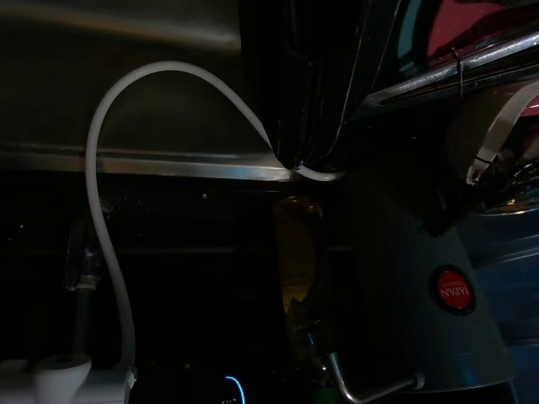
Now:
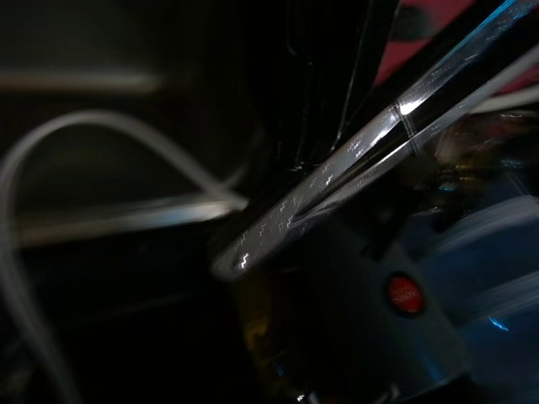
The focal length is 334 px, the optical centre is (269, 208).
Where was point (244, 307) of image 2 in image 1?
[288, 271]
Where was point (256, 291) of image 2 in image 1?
[302, 259]
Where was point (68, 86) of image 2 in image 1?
[163, 36]
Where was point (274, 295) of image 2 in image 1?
[319, 267]
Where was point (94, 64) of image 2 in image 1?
[188, 17]
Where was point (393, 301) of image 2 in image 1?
[440, 293]
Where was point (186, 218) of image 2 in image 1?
[248, 175]
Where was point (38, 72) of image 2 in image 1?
[139, 21]
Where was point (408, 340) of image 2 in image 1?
[447, 335]
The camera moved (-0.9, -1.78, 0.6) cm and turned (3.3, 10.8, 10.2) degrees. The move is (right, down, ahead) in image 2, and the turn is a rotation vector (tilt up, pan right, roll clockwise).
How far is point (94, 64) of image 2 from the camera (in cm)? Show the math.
In image 1: (188, 17)
Lens distortion: small
With the camera's turn undone = (188, 17) rotated by (-3.3, -10.8, -10.2) degrees = (88, 52)
Disparity in y = 52 − 64 = -12 px
Pixels from centre = 52 − 208 = -156 px
Depth = (focal length × move down − pixels from centre × move ahead) / disparity = (334 × (-1.78) − (-156) × 0.6) / (-12) = (-594.52 − (-93.6)) / (-12) = -500.92 / (-12) = 41.7 cm
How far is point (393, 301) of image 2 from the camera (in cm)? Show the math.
In image 1: (440, 293)
Lens distortion: small
With the camera's turn undone = (440, 293) rotated by (-3.3, -10.8, -10.2) degrees = (381, 282)
Disparity in y = 282 − 301 = -19 px
Pixels from centre = 282 − 208 = 74 px
Depth = (focal length × move down − pixels from centre × move ahead) / disparity = (334 × (-1.78) − 74 × 0.6) / (-19) = (-594.52 − 44.4) / (-19) = -638.92 / (-19) = 33.6 cm
